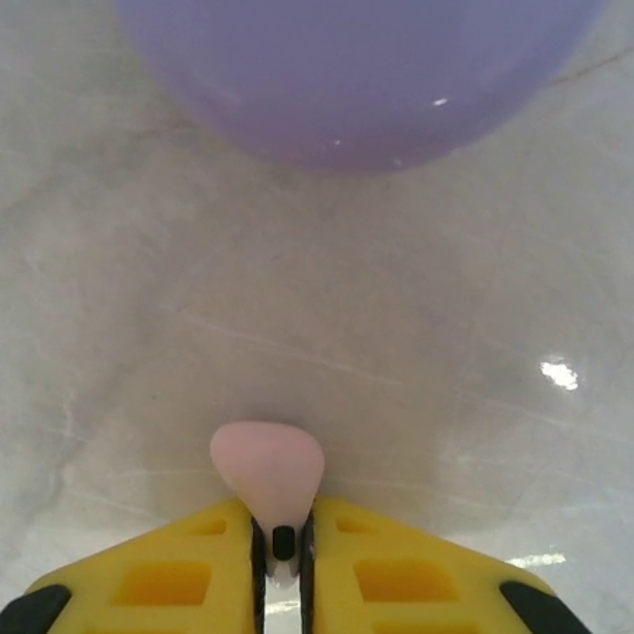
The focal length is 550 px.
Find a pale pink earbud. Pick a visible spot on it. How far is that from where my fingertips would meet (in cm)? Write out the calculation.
Where the fingertips would meet: pixel (282, 525), depth: about 9.3 cm
Pale pink earbud: pixel (269, 461), depth: about 8.4 cm
Ahead = object depth - fingertip depth = 8.4 - 9.3 = -0.9 cm
Right of the fingertips: about -0.2 cm
Down from the fingertips: about -1.3 cm
Straight-line distance = sqrt(ahead^2 + right^2 + down^2) = sqrt((-0.9)^2 + (-0.2)^2 + (-1.3)^2) = 1.6 cm
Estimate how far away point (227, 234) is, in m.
0.075
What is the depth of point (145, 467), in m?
0.090
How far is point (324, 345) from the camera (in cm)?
8.0
